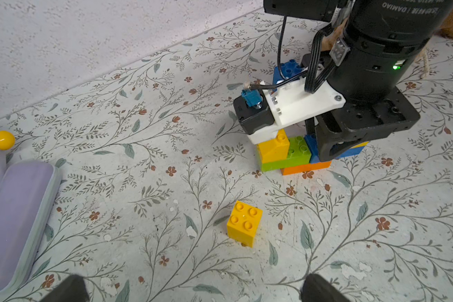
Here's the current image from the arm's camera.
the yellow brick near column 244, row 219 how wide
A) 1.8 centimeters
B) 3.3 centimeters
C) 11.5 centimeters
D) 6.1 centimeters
B

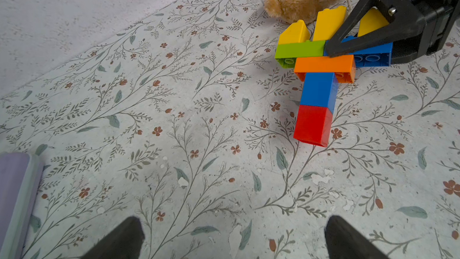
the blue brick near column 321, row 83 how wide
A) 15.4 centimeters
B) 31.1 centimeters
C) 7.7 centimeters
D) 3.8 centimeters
D

